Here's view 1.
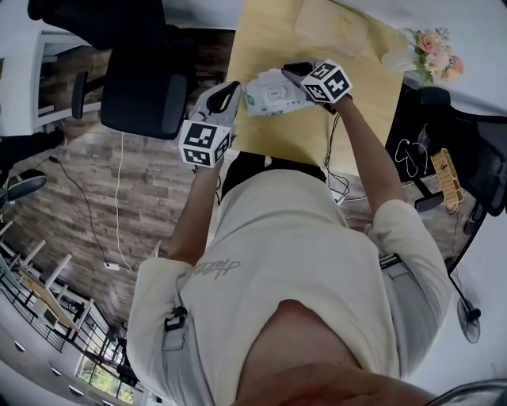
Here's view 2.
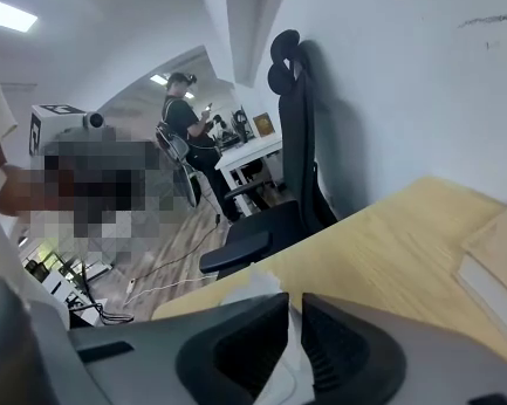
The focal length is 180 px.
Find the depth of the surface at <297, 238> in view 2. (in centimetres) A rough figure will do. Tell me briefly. Maybe 73 centimeters.
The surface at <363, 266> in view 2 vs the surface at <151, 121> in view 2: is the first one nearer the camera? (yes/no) Yes.
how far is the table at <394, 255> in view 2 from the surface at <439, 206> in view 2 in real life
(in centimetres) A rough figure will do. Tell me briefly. Somewhere around 12 centimeters.
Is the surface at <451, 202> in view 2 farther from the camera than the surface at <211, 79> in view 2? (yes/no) No.
